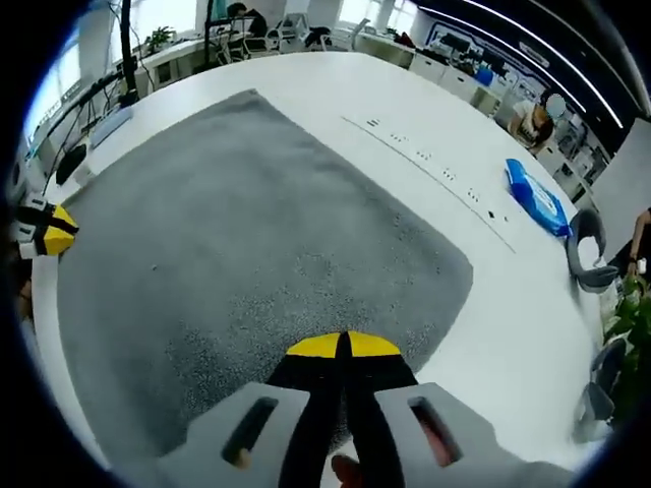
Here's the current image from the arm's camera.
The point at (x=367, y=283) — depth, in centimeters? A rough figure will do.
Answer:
13 cm
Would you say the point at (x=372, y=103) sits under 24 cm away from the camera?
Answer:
No
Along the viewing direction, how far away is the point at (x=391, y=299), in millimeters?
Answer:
130 mm
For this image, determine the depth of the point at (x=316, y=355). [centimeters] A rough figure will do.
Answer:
8 cm
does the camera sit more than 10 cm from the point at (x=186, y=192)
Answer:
Yes
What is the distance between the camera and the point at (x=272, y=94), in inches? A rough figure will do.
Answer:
11 in
